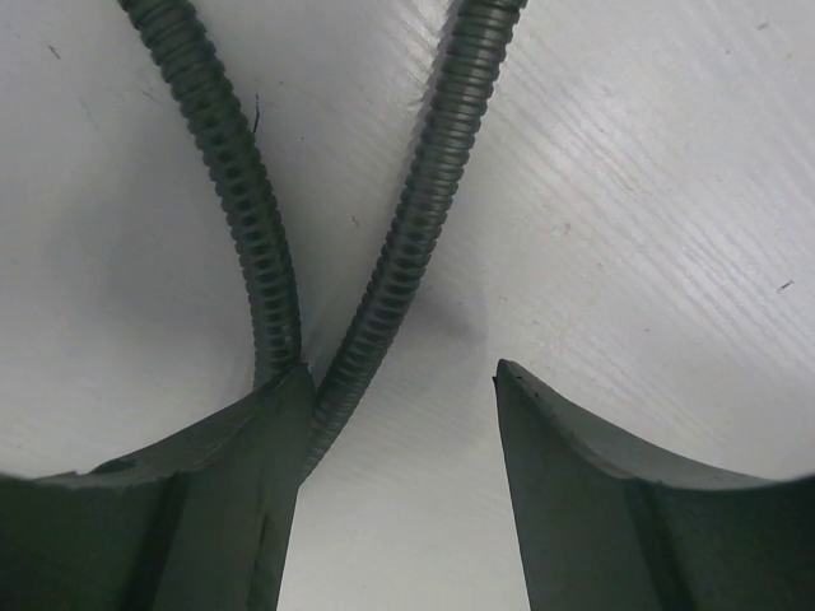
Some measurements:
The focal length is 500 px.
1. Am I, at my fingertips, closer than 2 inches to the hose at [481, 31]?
no
